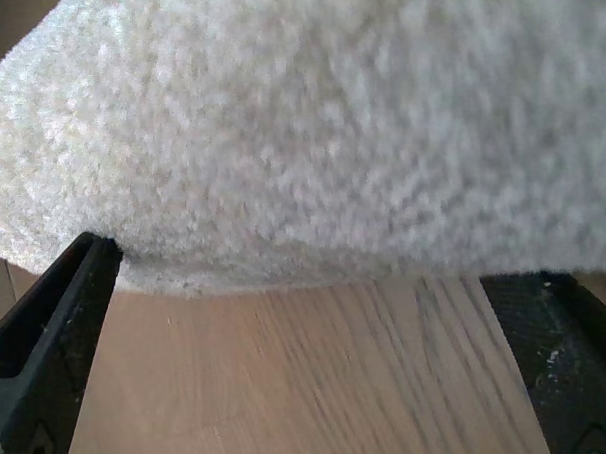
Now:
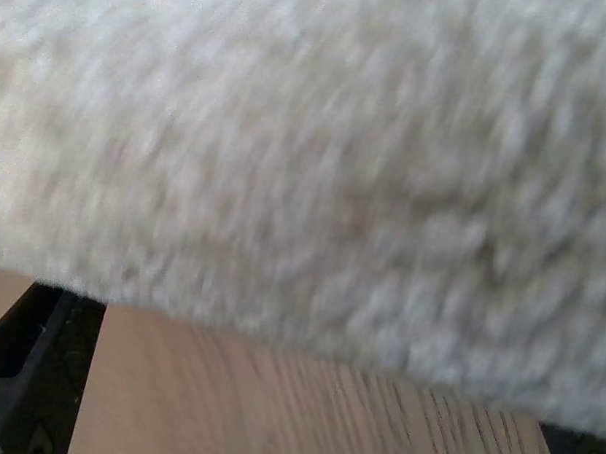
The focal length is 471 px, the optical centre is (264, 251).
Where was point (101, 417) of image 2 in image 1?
[233, 332]
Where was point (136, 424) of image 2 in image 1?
[270, 322]
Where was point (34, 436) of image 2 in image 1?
on the gripper
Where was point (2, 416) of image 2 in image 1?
on the gripper
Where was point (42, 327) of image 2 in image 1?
on the gripper
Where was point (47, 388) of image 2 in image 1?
on the gripper
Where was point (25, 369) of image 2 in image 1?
on the gripper
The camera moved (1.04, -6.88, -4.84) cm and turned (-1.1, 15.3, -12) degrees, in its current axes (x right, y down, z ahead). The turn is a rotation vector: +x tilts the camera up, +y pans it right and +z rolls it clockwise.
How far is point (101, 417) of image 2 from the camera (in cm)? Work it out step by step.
In image 1: (233, 332)
Lens distortion: small
With the camera's turn undone = (233, 332) rotated by (1.1, -15.3, 12) degrees = (86, 305)
Parallax in y = 305 - 417 = -112 px
Pixels from centre = 305 - 251 = 54 px
Depth = (focal length * move down - pixels from centre * move ahead) / parallax = (471 * (-6.88) - 54 * (-4.84)) / (-112) = (-3240.48 - (-261.36)) / (-112) = -2979.12 / (-112) = 26.6 cm
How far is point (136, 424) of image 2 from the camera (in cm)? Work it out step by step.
In image 1: (270, 322)
Lens distortion: small
With the camera's turn undone = (270, 322) rotated by (1.1, -15.3, 12) degrees = (128, 301)
Parallax in y = 301 - 424 = -123 px
Pixels from centre = 301 - 251 = 50 px
Depth = (focal length * move down - pixels from centre * move ahead) / parallax = (471 * (-6.88) - 50 * (-4.84)) / (-123) = (-3240.48 - (-242)) / (-123) = -2998.48 / (-123) = 24.4 cm
